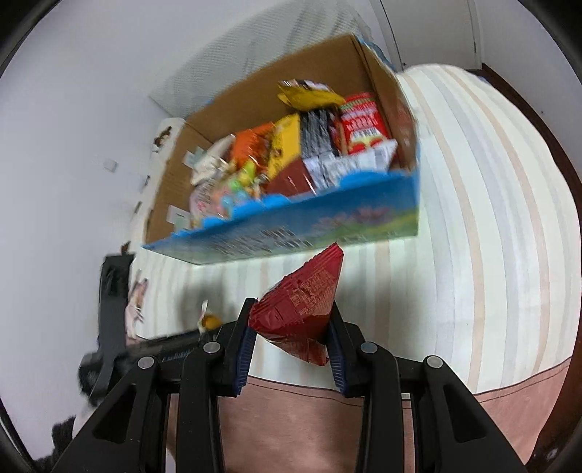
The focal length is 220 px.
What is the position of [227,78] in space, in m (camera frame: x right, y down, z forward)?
(-0.430, -1.154, 1.142)

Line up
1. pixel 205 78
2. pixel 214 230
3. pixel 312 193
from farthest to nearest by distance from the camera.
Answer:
pixel 205 78, pixel 214 230, pixel 312 193

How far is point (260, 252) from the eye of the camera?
0.272 metres

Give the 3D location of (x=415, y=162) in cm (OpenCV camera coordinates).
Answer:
(7.8, -5.4, 11.7)

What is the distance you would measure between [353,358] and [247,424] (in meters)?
0.285

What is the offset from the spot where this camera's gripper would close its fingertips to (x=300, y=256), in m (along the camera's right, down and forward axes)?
(0.009, -0.028, 0.139)

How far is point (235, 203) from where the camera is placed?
28.7 centimetres

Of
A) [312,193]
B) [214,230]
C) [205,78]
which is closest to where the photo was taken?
[312,193]

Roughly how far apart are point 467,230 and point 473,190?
48 mm

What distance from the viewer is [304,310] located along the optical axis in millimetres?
92

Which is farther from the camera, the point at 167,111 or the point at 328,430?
the point at 167,111

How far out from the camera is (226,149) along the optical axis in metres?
0.362

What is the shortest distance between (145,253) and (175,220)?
223mm

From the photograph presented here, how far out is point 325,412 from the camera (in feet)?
0.672

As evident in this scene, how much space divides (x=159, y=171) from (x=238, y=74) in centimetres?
83.5

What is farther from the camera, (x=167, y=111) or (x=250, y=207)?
(x=167, y=111)

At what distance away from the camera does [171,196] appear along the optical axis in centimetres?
33.7

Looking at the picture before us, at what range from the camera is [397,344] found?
0.186m

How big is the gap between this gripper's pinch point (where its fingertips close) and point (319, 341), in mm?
33

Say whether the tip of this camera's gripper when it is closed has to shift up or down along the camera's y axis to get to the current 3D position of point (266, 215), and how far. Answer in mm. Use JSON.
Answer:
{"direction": "up", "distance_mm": 63}

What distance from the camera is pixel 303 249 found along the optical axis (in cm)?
25.3

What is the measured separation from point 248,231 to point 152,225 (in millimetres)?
201

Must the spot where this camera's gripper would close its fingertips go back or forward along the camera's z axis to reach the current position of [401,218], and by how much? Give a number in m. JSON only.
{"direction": "forward", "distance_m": 0.042}

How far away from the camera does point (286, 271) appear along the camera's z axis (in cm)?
27.5

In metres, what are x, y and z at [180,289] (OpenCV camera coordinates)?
(-0.202, 0.072, 0.370)

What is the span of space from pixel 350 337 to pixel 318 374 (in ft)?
0.565
